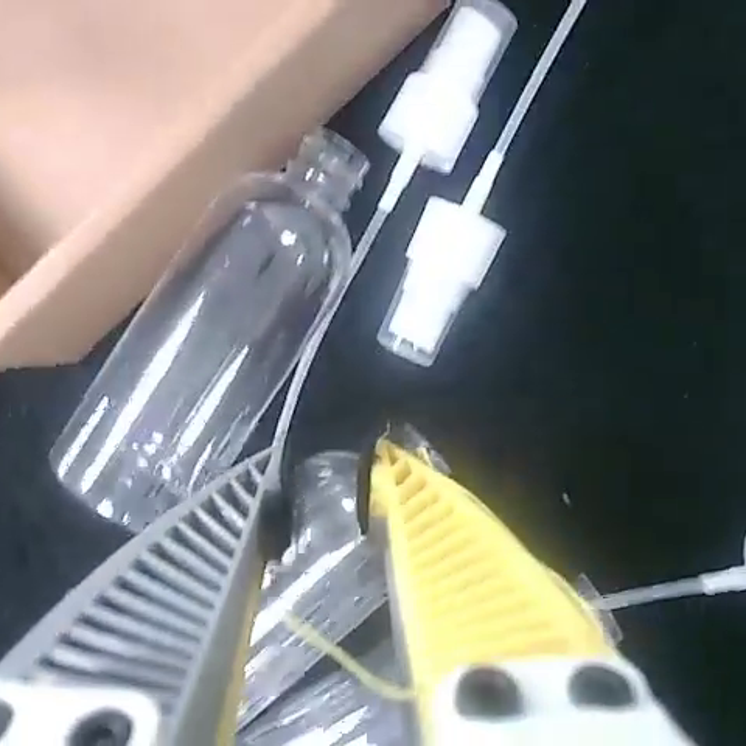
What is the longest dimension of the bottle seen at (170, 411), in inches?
I'd guess 4.9 in.

